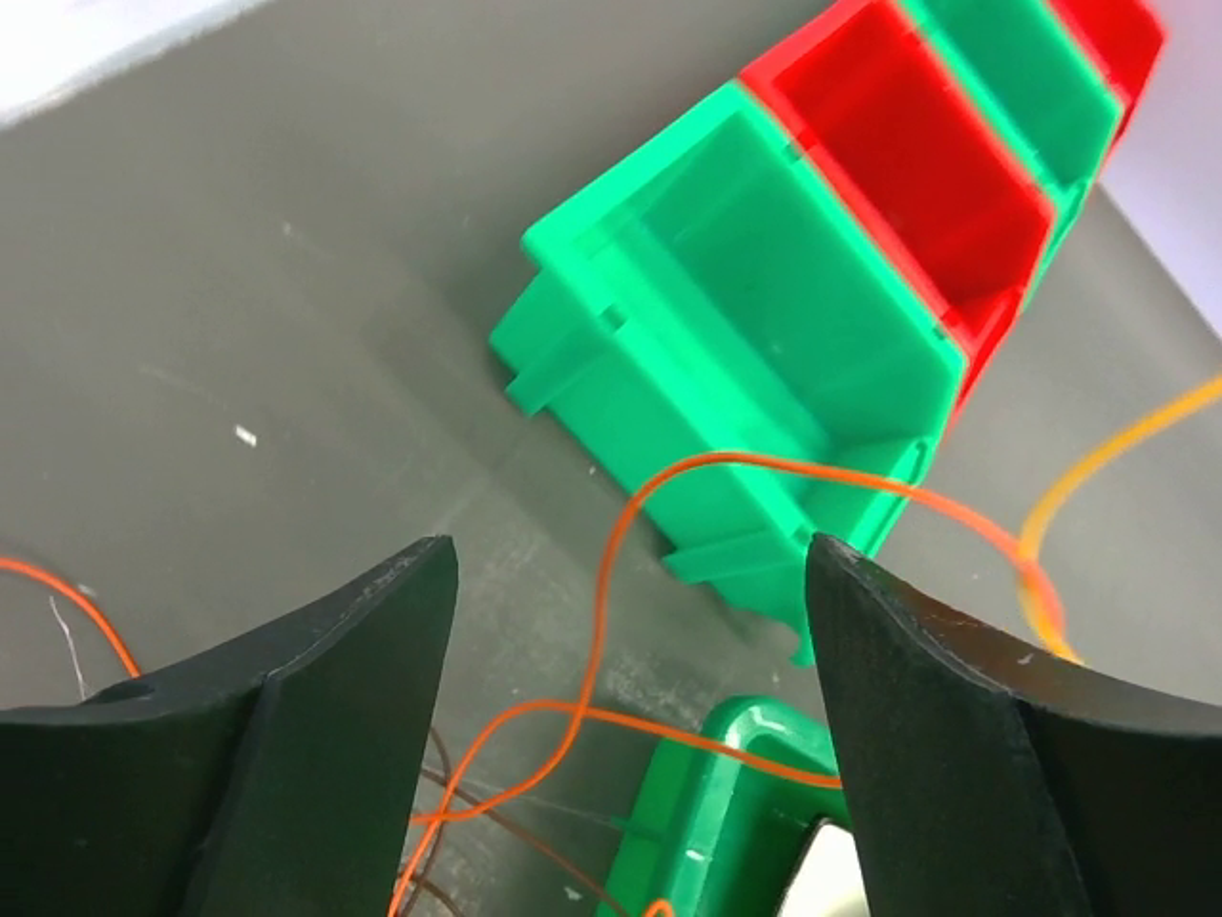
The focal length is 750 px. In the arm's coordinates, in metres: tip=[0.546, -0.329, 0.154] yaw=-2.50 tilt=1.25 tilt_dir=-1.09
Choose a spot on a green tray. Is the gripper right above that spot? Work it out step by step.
Green tray: at (715, 807)
Going straight down, the gripper lands at: (471, 627)
Error right in the image: about 0.061 m
Error up in the image: about -0.053 m
Image right, in the arm's axes = (cos(yaw), sin(yaw)) = (cos(-2.50), sin(-2.50)) = (-0.801, -0.598)
Image up, in the arm's axes = (-sin(yaw), cos(yaw)) = (0.598, -0.801)
Move = error right * image right + error up * image up = 0.061 * (-0.801, -0.598) + (-0.053) * (0.598, -0.801) = (-0.081, 0.006) m
New position = tip + move = (0.546, -0.329) + (-0.081, 0.006) = (0.465, -0.323) m
Distance to move = sqrt((-0.081)^2 + 0.006^2) = 0.081 m
Lined up (within 0.02 m)? 0.081 >= 0.02, so no
